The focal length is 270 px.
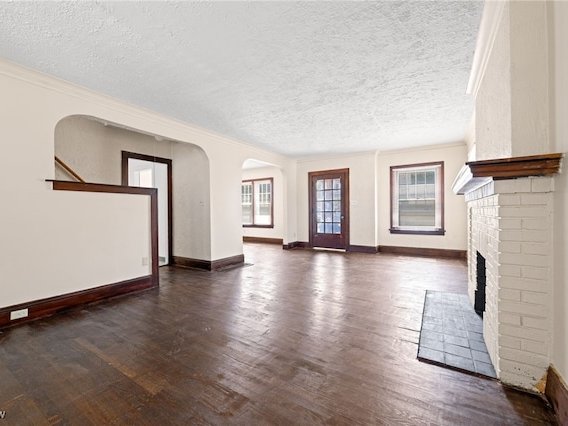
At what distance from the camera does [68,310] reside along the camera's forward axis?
295 cm

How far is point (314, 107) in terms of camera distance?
156 inches

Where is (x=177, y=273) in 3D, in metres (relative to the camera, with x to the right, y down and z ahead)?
(-2.01, 1.14, 4.88)

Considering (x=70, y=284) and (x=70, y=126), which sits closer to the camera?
(x=70, y=284)

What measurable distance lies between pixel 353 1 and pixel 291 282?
3.54 meters

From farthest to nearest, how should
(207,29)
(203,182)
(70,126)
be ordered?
1. (203,182)
2. (70,126)
3. (207,29)

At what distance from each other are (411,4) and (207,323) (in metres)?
3.25

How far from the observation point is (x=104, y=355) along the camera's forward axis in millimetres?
2068

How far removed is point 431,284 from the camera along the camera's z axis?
4162 millimetres

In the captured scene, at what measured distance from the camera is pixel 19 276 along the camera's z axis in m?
2.61

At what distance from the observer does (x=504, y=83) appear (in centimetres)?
189

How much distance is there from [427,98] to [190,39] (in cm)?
312

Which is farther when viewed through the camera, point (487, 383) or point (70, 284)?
point (70, 284)

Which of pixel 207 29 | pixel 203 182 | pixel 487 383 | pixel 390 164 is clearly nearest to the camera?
pixel 487 383

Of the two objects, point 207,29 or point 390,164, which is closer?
point 207,29

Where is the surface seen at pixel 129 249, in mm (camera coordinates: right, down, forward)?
(-2211, 522, 3673)

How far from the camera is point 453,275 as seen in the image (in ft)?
15.5

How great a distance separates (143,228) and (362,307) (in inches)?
127

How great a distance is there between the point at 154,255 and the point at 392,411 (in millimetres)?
3614

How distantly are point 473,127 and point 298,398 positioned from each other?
16.7 feet

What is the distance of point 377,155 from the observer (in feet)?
23.6

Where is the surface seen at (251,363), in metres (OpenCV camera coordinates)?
(-0.25, 1.14, 2.00)

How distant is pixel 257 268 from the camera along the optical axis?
534 cm
